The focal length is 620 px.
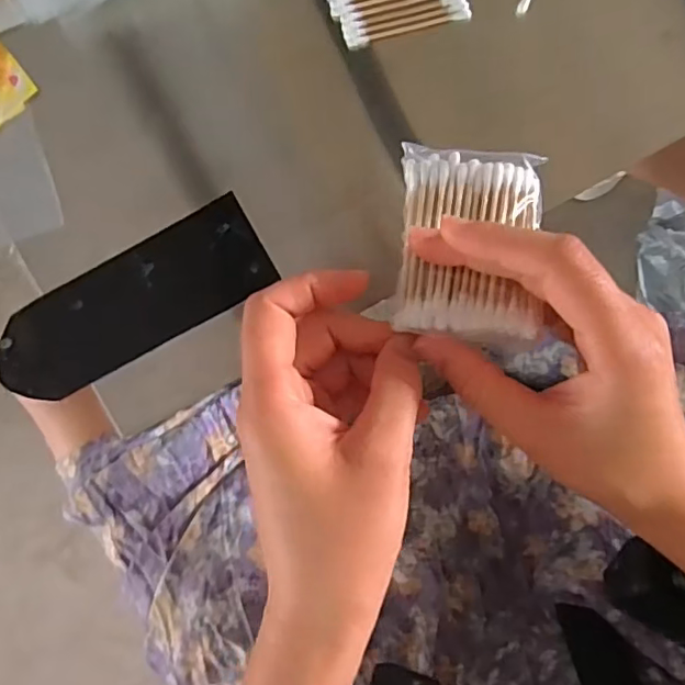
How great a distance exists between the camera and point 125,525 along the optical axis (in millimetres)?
393

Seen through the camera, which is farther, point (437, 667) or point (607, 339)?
point (437, 667)

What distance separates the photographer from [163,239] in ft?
1.212

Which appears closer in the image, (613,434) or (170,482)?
(613,434)

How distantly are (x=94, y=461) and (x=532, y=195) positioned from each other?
1.019ft

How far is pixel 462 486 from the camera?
0.417 m

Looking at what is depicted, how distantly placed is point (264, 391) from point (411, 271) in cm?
7.7

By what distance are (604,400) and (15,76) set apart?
0.367 m

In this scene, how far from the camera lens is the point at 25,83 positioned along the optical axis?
36.2 centimetres

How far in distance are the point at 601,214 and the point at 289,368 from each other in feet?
2.316

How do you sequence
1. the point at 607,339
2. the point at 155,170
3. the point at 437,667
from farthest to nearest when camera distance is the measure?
the point at 155,170
the point at 437,667
the point at 607,339

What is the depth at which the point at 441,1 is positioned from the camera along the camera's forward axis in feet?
1.102

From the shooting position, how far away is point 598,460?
0.230 m

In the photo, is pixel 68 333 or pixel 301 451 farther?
pixel 68 333

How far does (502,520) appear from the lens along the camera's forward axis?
1.352ft

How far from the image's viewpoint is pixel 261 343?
22.8 centimetres

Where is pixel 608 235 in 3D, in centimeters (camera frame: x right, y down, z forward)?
(35.7, -14.4, 80.6)

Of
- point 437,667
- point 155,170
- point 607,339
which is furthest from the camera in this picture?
point 155,170

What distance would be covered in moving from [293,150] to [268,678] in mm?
330

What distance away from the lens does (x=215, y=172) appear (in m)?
0.429

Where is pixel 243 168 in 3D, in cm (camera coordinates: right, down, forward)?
(-7.1, -12.5, 43.4)

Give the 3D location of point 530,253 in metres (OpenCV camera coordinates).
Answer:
(0.065, -0.031, 0.208)

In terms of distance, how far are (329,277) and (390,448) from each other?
0.071m
